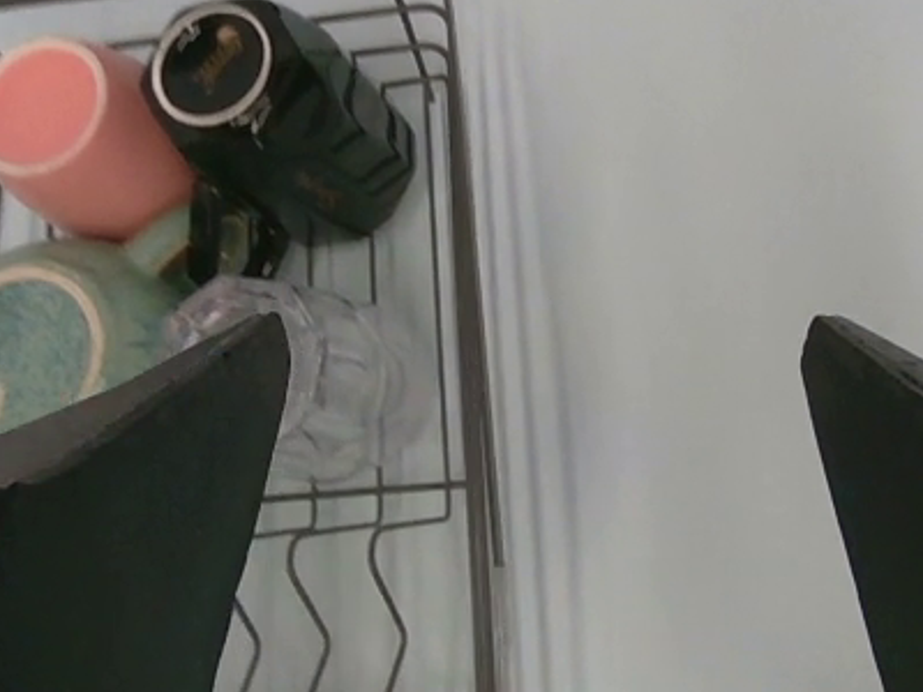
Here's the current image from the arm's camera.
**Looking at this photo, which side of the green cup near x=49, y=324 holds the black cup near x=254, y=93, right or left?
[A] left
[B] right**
B

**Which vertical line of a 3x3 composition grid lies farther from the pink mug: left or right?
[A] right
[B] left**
A

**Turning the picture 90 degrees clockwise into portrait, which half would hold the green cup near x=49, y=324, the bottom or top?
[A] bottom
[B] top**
B

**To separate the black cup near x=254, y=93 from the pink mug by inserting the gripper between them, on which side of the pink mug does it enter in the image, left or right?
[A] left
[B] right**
B

